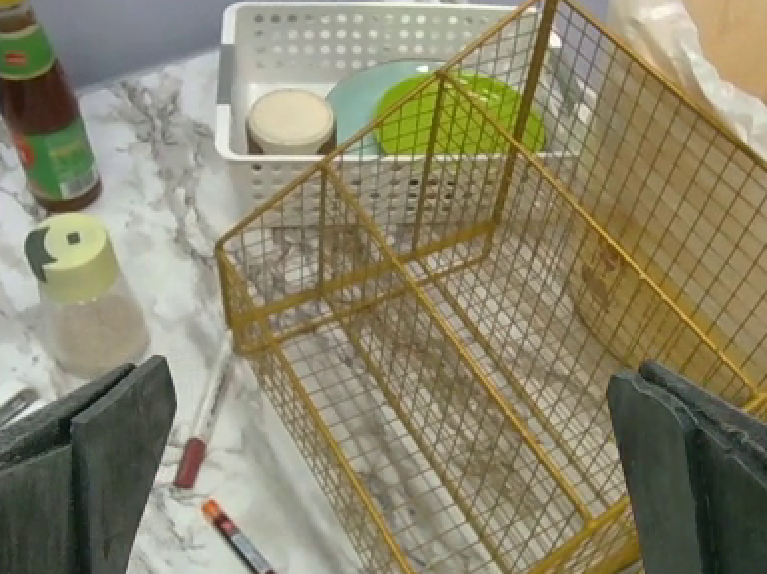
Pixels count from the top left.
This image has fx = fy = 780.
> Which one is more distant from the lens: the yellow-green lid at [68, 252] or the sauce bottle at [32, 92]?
The sauce bottle.
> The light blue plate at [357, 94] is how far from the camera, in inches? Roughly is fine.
It's about 28 inches away.
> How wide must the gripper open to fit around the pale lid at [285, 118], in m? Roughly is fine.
My estimate is 0.06 meters.
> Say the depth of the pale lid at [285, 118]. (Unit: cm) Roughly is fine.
I'd say 59 centimeters.
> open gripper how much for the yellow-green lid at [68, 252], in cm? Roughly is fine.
Probably around 5 centimeters.
